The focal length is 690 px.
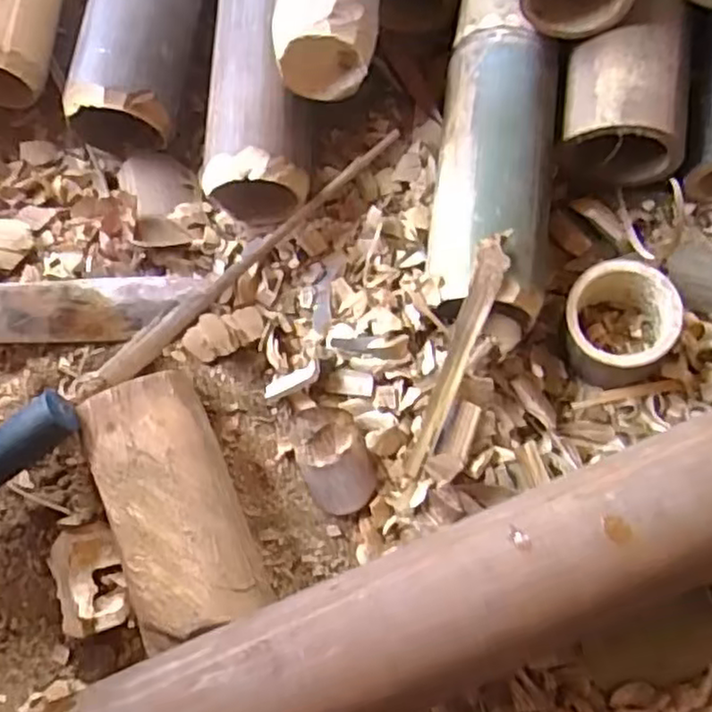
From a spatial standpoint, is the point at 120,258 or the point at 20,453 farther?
the point at 120,258

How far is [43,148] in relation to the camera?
1.514ft

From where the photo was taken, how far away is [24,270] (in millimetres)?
437

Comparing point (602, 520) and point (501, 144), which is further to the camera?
point (501, 144)

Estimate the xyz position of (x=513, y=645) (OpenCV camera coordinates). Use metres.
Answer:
(0.068, 0.125, 0.297)

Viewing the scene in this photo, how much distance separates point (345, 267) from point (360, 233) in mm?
23

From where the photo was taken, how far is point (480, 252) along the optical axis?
1.213 feet

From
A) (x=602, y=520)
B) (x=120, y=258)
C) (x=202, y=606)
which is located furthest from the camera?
(x=120, y=258)

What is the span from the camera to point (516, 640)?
29.6 cm

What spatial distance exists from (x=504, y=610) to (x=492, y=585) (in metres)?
0.01

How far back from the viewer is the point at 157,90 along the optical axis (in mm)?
417

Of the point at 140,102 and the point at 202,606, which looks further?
the point at 140,102

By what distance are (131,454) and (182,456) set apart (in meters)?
0.03

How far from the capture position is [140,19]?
1.373 ft

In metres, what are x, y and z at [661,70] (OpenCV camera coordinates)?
(0.178, -0.166, 0.403)

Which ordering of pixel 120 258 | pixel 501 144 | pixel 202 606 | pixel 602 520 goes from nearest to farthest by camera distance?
pixel 602 520 → pixel 202 606 → pixel 501 144 → pixel 120 258

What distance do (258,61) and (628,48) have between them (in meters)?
0.22

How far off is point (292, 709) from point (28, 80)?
0.40m

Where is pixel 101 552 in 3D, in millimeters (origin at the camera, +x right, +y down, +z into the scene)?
(-145, 112, 392)

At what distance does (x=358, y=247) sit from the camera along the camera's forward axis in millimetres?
433

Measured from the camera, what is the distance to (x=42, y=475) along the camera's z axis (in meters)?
0.41

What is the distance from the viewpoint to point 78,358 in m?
0.43

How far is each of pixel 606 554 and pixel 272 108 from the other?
29.6cm
